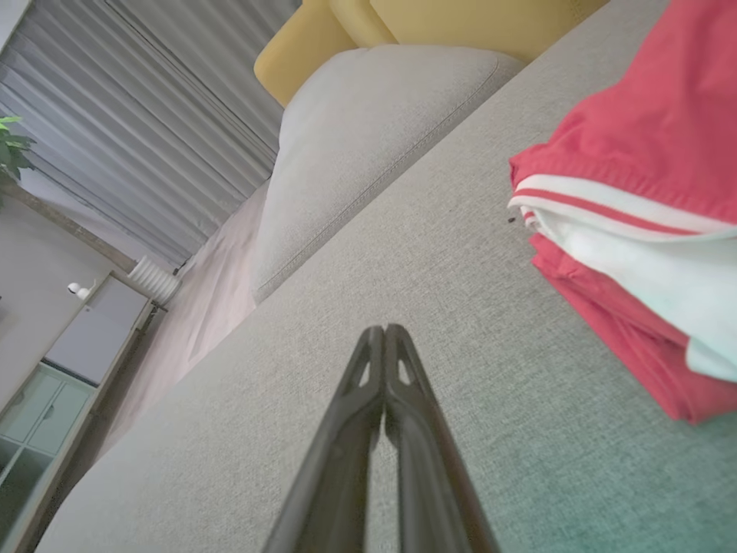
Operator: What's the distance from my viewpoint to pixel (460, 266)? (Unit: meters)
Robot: Seen from the camera, pixel (460, 266) lies at a depth of 0.214 m.
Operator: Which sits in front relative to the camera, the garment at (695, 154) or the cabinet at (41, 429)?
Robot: Measured from the camera, the closer of the garment at (695, 154) and the cabinet at (41, 429) is the garment.
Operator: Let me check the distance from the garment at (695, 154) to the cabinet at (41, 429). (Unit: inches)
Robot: Between the garment at (695, 154) and the cabinet at (41, 429), the distance is 98.0 in.
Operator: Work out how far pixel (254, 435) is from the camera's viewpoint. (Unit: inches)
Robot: In camera coordinates, pixel (254, 435) has a depth of 9.6 in.
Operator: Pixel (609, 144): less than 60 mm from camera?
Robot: No.
